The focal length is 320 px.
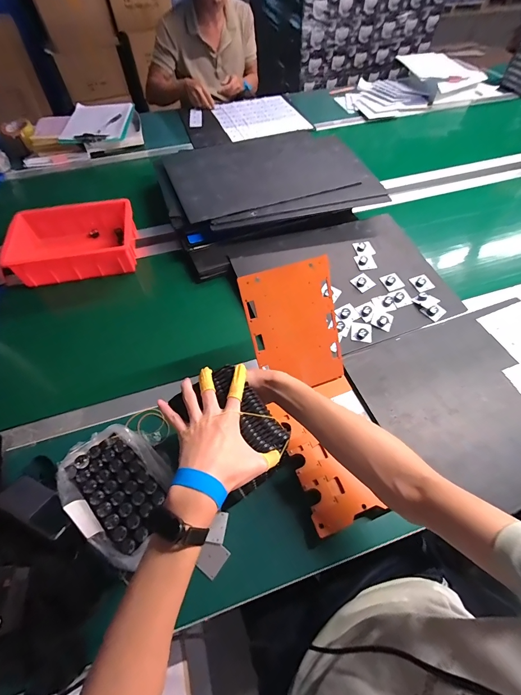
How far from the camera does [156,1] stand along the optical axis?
5.408 feet

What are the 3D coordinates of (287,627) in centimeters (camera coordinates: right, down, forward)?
(4.8, 50.5, 56.8)

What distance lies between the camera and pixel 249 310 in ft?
1.73

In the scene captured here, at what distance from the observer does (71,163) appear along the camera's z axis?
42.70 inches

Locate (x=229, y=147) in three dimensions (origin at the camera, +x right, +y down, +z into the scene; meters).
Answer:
(-0.096, -0.614, 0.972)

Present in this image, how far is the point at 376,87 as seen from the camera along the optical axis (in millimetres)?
1266

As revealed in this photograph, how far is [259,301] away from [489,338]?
0.52m

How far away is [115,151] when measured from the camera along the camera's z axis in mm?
1089

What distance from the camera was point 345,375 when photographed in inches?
25.43

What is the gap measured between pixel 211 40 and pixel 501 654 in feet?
6.04

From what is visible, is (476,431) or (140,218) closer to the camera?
(476,431)

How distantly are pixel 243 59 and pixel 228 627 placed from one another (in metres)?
2.10

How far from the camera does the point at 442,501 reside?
361 millimetres

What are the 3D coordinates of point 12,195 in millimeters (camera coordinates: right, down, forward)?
(-794, -487, 1009)

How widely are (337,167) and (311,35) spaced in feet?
4.80

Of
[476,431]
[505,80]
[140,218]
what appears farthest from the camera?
[505,80]

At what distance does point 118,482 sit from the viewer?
1.716ft

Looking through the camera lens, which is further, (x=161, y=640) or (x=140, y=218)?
(x=140, y=218)

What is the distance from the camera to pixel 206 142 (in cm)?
117.4

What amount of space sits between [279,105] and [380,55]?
4.009ft

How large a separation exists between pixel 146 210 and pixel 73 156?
1.163 feet

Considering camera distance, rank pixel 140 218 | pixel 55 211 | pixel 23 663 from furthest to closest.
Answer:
pixel 140 218
pixel 55 211
pixel 23 663

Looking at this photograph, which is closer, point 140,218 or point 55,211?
point 55,211
